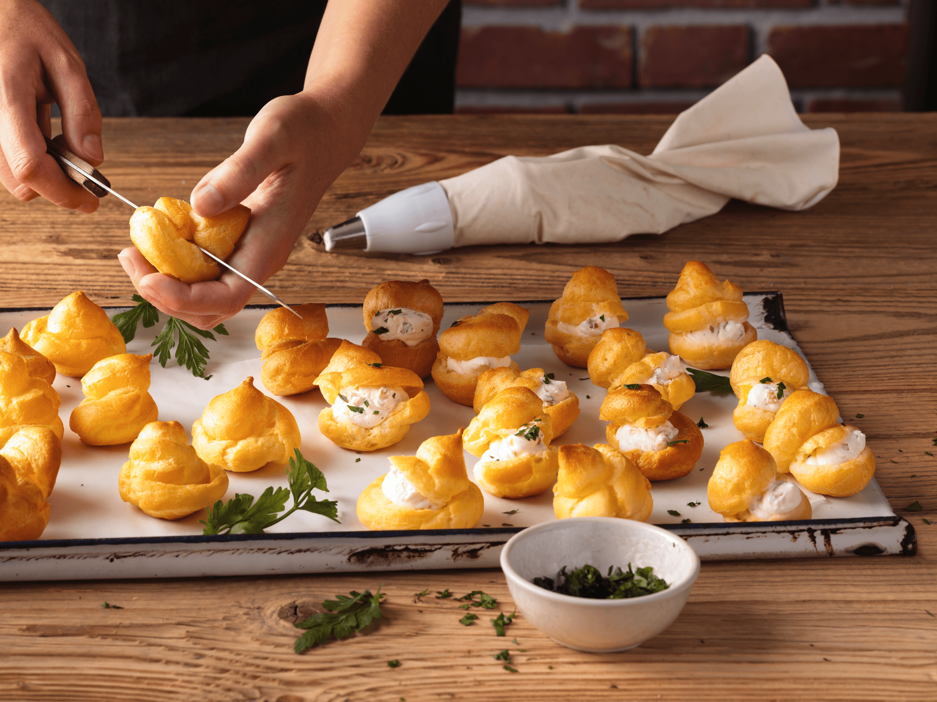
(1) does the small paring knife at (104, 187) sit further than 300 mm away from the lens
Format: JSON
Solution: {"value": true}
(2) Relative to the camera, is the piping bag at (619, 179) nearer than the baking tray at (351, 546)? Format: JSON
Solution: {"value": false}
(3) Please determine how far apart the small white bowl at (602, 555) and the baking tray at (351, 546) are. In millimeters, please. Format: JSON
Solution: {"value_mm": 121}
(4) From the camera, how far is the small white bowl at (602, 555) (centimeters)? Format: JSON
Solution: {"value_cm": 69.1}
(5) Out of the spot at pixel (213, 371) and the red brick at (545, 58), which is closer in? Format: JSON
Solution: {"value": "spot at pixel (213, 371)"}
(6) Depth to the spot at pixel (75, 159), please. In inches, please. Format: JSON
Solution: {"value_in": 33.3}
